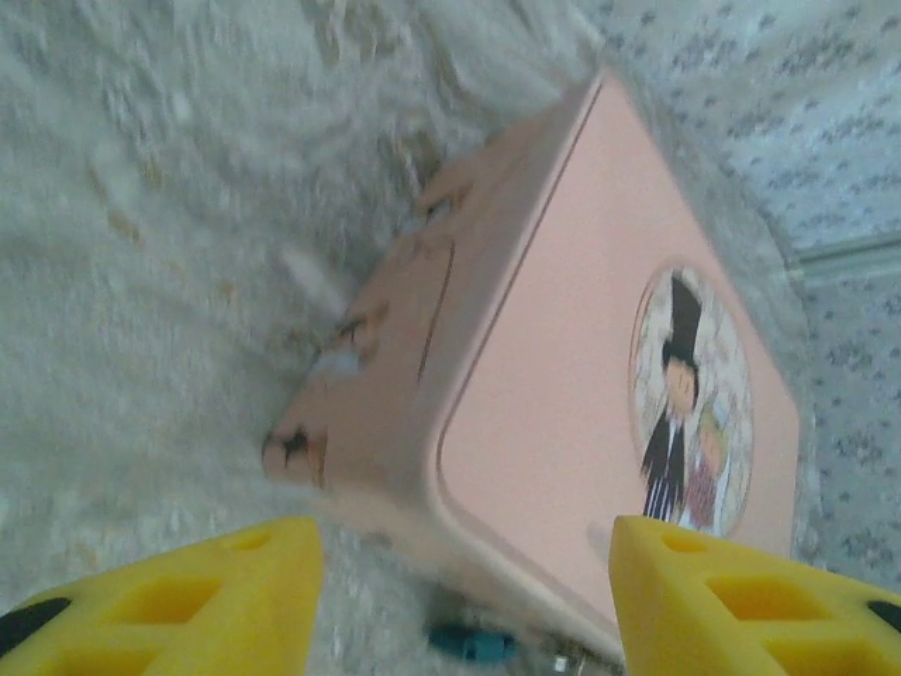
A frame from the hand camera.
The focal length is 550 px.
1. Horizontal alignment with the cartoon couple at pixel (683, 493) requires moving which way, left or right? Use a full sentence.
Compared with the jaws, the cartoon couple at pixel (683, 493) is off to the right.
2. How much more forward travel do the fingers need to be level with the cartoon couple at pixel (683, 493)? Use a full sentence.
In the gripper's forward direction, the gap from the tips to the cartoon couple at pixel (683, 493) measures 3.6 inches.
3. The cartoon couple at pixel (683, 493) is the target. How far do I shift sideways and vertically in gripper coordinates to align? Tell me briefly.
Move 3.2 inches to the right and 2.7 inches down.
